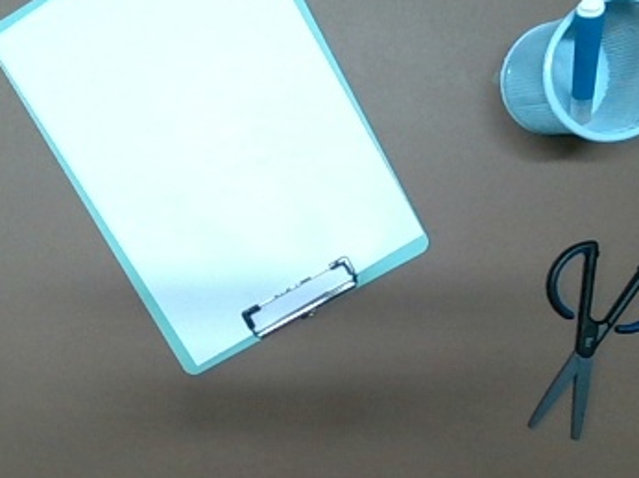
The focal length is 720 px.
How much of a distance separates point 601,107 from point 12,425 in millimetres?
528

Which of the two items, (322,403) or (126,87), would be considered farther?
(322,403)

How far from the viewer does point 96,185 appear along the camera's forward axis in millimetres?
552

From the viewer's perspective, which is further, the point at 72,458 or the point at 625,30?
the point at 72,458

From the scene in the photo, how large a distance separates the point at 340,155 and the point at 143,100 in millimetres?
156

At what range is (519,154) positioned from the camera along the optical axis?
56.9 centimetres

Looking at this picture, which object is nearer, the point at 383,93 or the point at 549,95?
the point at 549,95

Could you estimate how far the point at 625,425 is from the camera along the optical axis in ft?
1.96

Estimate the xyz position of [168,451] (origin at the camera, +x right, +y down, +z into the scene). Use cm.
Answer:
(-12.7, 17.9, 58.0)

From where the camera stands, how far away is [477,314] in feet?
1.91

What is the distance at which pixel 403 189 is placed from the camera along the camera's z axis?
0.57 m

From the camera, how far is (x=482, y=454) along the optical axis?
0.59 metres

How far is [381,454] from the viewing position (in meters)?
0.59

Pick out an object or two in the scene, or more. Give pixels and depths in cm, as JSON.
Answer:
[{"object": "blue marker", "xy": [588, 58], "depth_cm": 48.8}]

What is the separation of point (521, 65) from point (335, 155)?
0.15 m

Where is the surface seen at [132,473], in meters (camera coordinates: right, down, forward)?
(-0.159, 0.199, 0.581)

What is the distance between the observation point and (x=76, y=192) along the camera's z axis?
1.816ft

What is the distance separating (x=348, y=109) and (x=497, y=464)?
0.32 meters
